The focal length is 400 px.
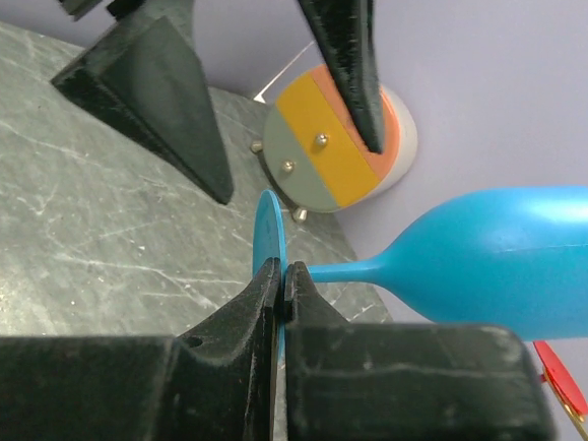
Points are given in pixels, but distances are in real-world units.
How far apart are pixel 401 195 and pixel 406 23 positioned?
1.083 ft

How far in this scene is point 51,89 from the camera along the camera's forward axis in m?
0.470

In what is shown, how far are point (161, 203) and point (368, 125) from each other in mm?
415

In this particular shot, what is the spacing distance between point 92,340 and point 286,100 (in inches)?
26.69

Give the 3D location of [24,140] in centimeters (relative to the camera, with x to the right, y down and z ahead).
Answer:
(-27.5, -8.1, 40.9)

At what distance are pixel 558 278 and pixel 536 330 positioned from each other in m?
0.026

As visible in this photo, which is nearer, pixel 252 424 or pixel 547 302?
pixel 252 424

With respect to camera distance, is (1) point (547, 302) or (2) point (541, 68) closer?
(1) point (547, 302)

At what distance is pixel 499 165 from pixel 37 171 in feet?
2.258

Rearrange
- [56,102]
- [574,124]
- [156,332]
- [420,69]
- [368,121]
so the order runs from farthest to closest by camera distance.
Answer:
[420,69]
[574,124]
[56,102]
[156,332]
[368,121]

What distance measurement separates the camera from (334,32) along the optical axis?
0.117m

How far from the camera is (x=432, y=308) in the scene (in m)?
0.180

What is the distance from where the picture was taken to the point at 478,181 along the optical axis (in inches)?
28.11

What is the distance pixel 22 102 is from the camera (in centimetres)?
43.2

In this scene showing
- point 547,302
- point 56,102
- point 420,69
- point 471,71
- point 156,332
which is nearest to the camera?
point 547,302

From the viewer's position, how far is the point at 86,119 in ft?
1.598

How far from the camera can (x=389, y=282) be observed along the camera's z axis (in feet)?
0.602

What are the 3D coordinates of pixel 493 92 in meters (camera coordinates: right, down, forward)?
(0.351, -0.224, 0.691)

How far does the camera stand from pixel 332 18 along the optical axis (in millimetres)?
114

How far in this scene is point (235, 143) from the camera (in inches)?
28.32

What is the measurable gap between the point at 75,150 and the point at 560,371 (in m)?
0.543

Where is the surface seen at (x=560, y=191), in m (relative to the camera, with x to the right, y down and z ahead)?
(0.125, -0.014, 0.183)
